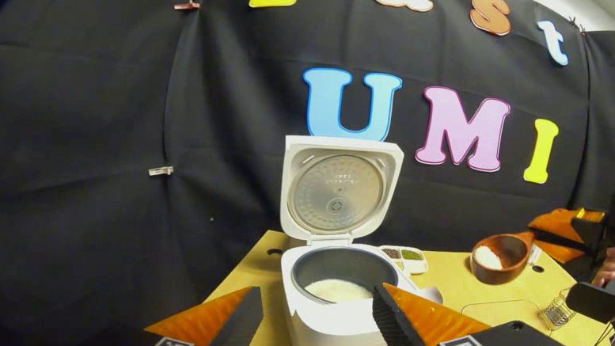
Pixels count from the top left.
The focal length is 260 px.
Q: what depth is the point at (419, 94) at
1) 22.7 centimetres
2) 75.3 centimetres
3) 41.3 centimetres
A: 2) 75.3 centimetres
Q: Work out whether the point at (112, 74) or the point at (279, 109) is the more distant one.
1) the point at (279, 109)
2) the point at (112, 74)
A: 1) the point at (279, 109)
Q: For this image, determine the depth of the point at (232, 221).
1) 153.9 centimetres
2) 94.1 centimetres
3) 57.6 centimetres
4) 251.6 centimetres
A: 2) 94.1 centimetres
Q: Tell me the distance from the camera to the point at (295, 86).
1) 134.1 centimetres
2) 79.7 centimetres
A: 2) 79.7 centimetres
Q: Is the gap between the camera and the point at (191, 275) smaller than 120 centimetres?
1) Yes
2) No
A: 1) Yes
